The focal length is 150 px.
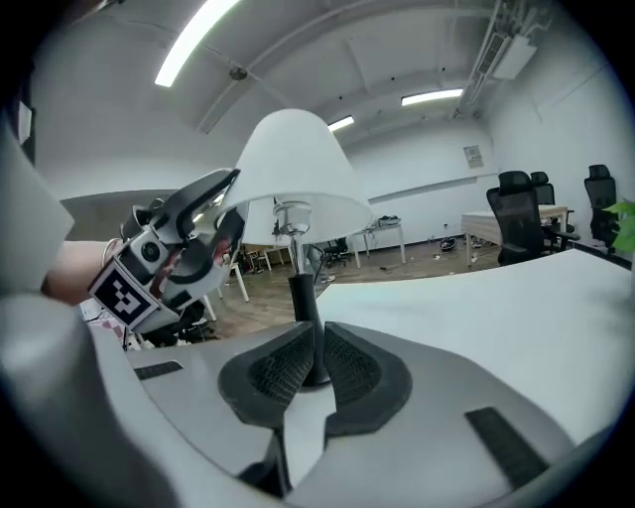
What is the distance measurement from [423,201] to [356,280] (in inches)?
107.22

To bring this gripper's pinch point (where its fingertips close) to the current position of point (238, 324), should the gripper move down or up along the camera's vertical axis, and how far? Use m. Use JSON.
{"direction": "down", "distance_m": 1.007}

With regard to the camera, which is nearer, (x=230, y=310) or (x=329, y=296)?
(x=329, y=296)

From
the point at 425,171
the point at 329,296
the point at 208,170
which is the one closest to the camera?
the point at 329,296

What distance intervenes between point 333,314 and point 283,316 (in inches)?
69.54

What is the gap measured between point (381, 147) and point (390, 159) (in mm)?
401

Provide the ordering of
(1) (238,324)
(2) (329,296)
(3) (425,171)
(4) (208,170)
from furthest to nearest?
(3) (425,171) > (4) (208,170) > (1) (238,324) > (2) (329,296)

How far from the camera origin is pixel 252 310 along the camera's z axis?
223.7 centimetres

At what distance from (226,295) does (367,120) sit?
5444mm

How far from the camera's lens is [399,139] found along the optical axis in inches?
120.31

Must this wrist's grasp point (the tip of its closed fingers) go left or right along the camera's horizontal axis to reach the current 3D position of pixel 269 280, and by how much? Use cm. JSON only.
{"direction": "left", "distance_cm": 128.7}

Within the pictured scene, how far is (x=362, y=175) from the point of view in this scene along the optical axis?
12.249ft

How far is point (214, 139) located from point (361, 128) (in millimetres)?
3388

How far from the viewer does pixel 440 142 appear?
2624 millimetres

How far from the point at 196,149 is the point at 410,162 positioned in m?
4.68

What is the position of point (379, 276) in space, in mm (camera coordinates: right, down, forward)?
(995, 462, 2354)

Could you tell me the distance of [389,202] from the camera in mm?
3651

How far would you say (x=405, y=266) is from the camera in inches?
96.40

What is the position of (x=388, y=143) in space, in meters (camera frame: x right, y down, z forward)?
(1.783, -2.696, 3.207)

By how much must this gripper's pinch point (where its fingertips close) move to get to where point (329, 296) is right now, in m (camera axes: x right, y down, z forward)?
(0.041, 0.095, 0.345)

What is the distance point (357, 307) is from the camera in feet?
1.16

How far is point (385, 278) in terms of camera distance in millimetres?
2229

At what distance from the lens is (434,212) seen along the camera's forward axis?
318.6cm

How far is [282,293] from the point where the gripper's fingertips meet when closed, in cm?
282.8

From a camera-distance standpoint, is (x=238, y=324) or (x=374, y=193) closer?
(x=238, y=324)

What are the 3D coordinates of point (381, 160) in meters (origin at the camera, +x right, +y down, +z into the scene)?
(1.616, -2.278, 3.409)

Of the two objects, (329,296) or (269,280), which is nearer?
(329,296)
